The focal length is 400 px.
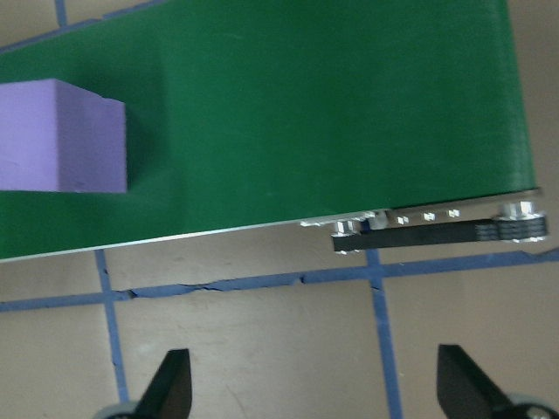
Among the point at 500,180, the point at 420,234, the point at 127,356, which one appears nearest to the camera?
the point at 500,180

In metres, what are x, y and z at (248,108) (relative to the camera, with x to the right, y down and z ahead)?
(-0.022, -0.064, 0.256)

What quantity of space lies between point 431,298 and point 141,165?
233 mm

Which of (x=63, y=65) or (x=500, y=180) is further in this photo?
(x=63, y=65)

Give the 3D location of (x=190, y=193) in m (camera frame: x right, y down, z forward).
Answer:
(-0.061, -0.010, 0.269)

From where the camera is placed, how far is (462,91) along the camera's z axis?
0.223m

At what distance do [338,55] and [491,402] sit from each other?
0.196 metres

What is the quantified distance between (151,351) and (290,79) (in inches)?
10.98

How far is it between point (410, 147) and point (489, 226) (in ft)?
0.219

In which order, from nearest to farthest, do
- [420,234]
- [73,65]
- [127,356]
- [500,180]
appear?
[500,180] < [420,234] < [73,65] < [127,356]

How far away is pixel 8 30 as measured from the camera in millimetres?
390

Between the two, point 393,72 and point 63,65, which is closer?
point 393,72

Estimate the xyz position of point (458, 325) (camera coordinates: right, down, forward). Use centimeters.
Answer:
(13.1, 8.7, 30.3)

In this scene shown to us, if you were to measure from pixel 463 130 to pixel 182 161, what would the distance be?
17.3cm

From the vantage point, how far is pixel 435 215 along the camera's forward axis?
10.19 inches

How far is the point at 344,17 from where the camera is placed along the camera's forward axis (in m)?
0.237

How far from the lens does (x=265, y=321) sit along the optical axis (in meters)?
0.344

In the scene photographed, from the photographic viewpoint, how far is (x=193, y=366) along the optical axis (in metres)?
0.366

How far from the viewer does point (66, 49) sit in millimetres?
289

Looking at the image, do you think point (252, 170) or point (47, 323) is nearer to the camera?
point (252, 170)

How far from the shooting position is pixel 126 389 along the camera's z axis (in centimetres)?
38.7

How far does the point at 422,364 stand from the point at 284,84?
233mm

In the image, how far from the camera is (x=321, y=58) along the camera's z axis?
242 millimetres
